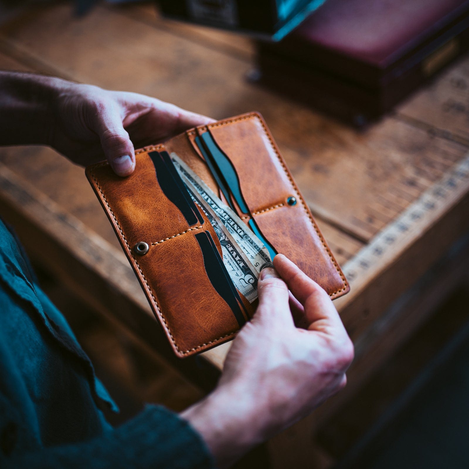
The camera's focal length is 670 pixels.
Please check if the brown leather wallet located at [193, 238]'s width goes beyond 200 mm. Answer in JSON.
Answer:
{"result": false}
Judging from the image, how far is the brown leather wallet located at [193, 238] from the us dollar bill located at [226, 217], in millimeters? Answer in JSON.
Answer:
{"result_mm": 40}
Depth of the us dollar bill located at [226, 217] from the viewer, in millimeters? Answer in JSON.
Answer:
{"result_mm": 603}
